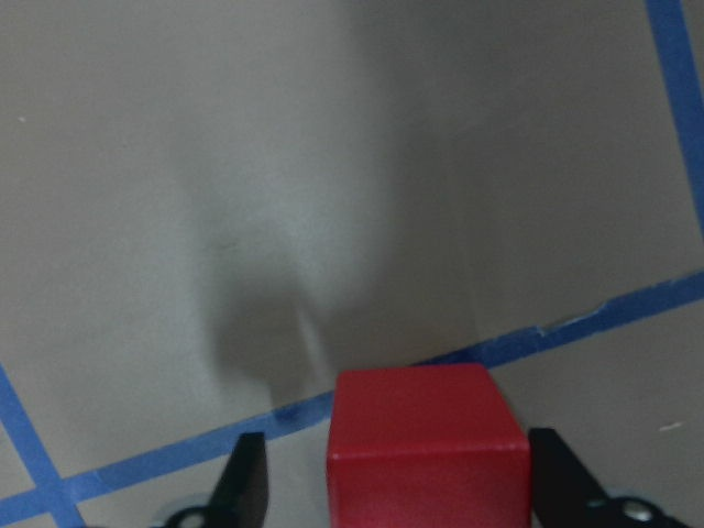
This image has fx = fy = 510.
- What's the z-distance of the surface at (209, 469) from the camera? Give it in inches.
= 7.0
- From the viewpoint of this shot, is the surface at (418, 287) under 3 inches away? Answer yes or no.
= No.
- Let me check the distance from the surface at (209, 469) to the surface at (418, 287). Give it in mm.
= 96
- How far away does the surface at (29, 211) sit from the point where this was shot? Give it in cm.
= 16.1
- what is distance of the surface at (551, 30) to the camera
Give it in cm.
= 14.9
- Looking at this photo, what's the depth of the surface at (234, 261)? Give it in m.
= 0.163
